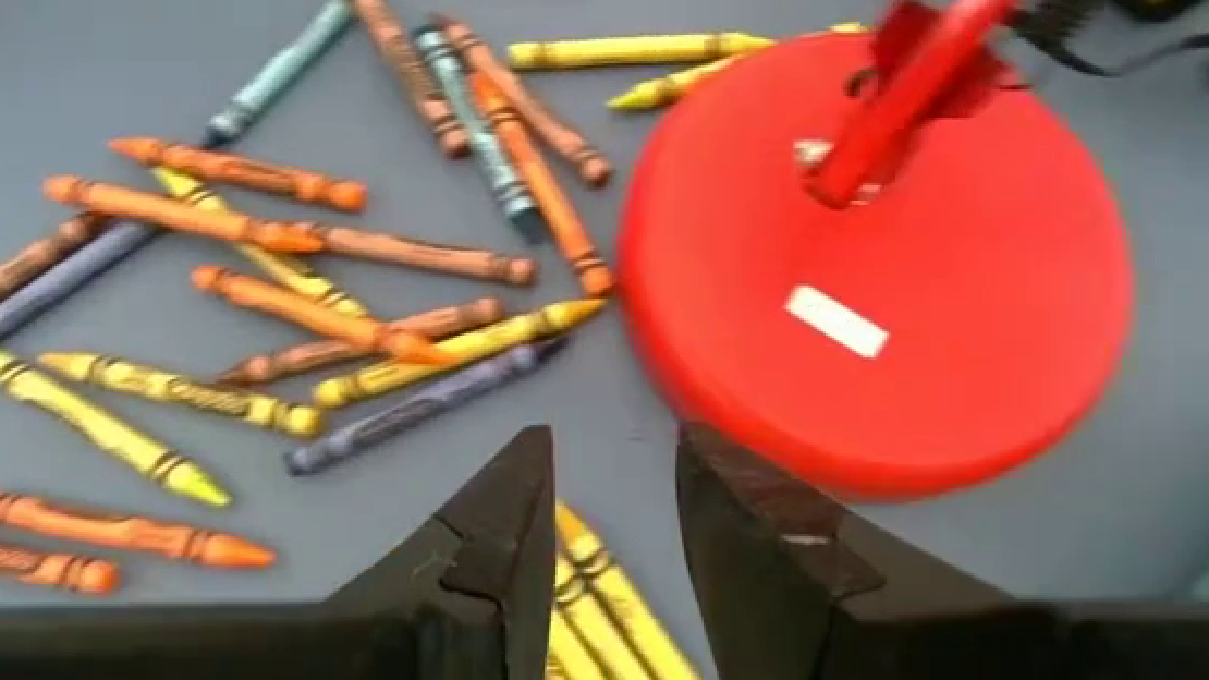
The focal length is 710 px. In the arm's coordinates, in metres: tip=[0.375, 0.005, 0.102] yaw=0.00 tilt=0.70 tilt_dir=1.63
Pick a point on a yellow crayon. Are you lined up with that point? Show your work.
Yellow crayon: pixel (3, 369)
Spot straight below the gripper: (600, 531)
Error right in the image ≈ -0.185 m
Error up in the image ≈ 0.047 m
Image right, in the arm's axes = (cos(yaw), sin(yaw)) = (cos(0.00), sin(0.00)) = (1.000, 0.000)
Image up, in the arm's axes = (-sin(yaw), cos(yaw)) = (0.000, 1.000)
Move = error right · image right + error up · image up = -0.185 · (1.000, 0.000) + 0.047 · (0.000, 1.000) = (-0.185, 0.047) m
Target = tip + move = (0.375, 0.005) + (-0.185, 0.047) = (0.190, 0.052) m
Distance to move = √((-0.185)² + 0.047²) = 0.191 m
Lined up (within 0.02 m)? 0.191 ≥ 0.02, so no
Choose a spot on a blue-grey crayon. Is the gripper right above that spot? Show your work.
Blue-grey crayon: pixel (526, 358)
Spot straight below the gripper: (600, 531)
Error right in the image ≈ -0.022 m
Error up in the image ≈ 0.050 m
Image right, in the arm's axes = (cos(yaw), sin(yaw)) = (cos(0.00), sin(0.00)) = (1.000, 0.000)
Image up, in the arm's axes = (-sin(yaw), cos(yaw)) = (0.000, 1.000)
Move = error right · image right + error up · image up = -0.022 · (1.000, 0.000) + 0.050 · (0.000, 1.000) = (-0.022, 0.050) m
Target = tip + move = (0.375, 0.005) + (-0.022, 0.050) = (0.353, 0.055) m
Distance to move = √((-0.022)² + 0.050²) = 0.055 m
Lined up (within 0.02 m)? 0.055 ≥ 0.02, so no
